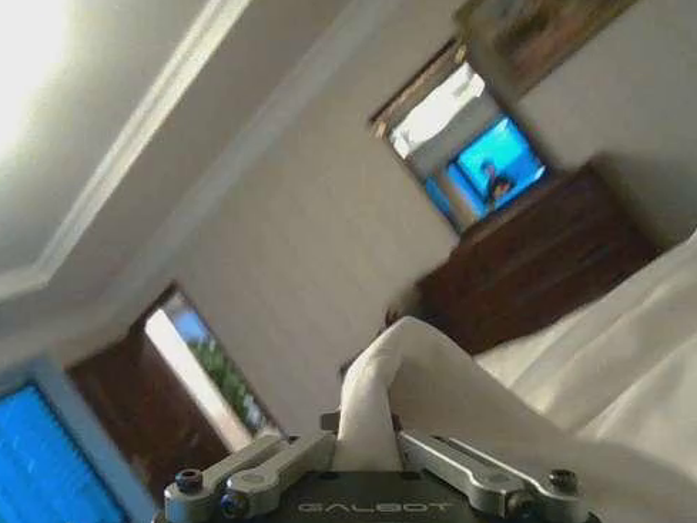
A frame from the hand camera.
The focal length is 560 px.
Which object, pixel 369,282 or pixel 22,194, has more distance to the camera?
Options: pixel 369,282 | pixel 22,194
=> pixel 369,282
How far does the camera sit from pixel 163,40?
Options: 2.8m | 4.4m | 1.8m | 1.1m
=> 2.8m
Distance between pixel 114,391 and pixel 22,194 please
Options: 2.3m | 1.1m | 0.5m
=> 2.3m
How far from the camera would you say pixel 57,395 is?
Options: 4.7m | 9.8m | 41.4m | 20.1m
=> 4.7m
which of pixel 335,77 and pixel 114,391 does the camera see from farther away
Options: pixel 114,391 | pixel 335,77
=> pixel 114,391
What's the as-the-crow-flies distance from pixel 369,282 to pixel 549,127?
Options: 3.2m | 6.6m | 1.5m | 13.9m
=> 1.5m
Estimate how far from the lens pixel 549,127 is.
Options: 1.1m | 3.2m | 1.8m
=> 3.2m
